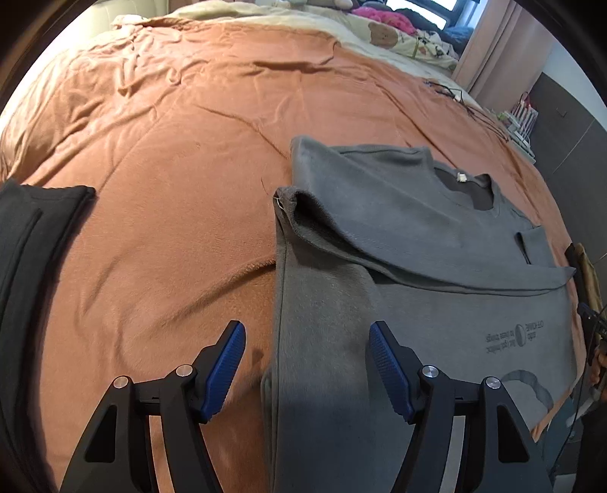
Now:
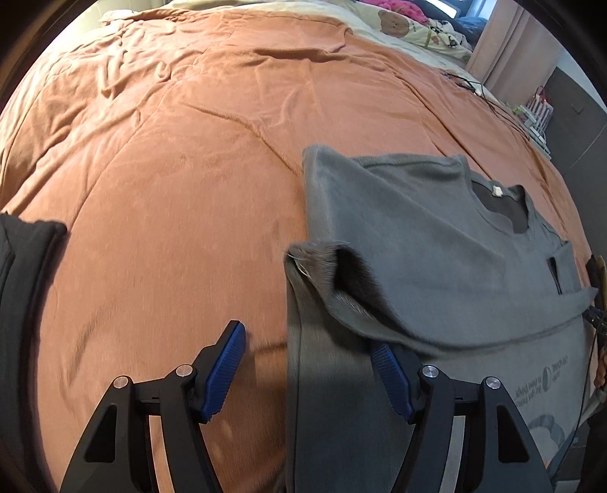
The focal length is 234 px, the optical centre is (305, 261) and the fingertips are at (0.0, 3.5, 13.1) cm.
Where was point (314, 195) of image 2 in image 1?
[298, 167]
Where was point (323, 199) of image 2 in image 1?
[305, 170]
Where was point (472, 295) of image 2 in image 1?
[428, 245]
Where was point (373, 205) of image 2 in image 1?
[343, 177]
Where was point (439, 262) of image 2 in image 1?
[397, 219]
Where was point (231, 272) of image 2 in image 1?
[237, 219]
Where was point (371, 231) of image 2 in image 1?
[341, 193]
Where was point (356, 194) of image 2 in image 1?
[329, 169]
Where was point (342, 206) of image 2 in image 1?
[318, 175]
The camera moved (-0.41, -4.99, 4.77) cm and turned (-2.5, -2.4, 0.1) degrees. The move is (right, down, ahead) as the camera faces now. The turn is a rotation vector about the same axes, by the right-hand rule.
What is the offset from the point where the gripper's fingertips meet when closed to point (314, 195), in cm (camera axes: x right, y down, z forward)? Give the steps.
In image 1: (298, 167)
Lens distortion: too large to triangulate
Depth ≈ 15.0 cm
Right of the camera ≈ 0.6 cm
Down from the camera ≈ -4.4 cm
Offset = (right, down, depth) - fingertips = (0.6, -4.4, 15.0) - (0.0, 3.5, 13.1) = (0.6, -7.9, 1.9) cm
Would closing now pinch that exact spot? no
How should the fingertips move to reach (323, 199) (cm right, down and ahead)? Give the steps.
In image 1: (305, 170)
Lens distortion: too large to triangulate
Depth ≈ 14.6 cm
Right of the camera ≈ 1.2 cm
Down from the camera ≈ -4.0 cm
Offset = (right, down, depth) - fingertips = (1.2, -4.0, 14.6) - (0.0, 3.5, 13.1) = (1.2, -7.5, 1.5) cm
Would closing now pinch that exact spot? no
